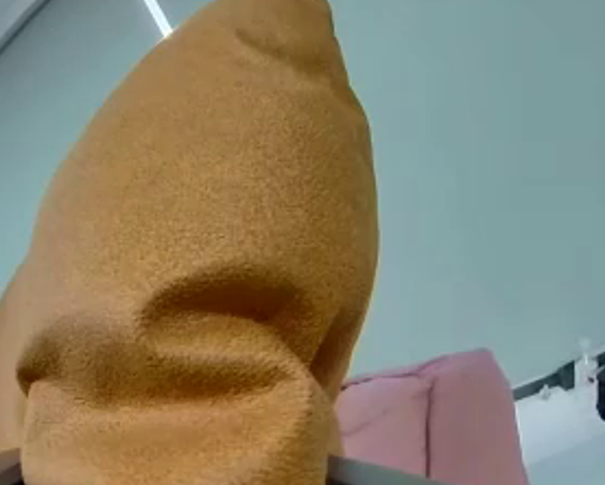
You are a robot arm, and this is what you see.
Next, the distance between the pillow near (195, 376) and point (429, 385). (in centimeters) Just the number. (Use NOT_FOUND if it's out of view.)
63.7
What's the distance from my viewpoint to point (451, 341) in centimeters? Just the number.
98.9
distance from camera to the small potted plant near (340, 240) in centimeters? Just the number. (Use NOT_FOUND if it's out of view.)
NOT_FOUND
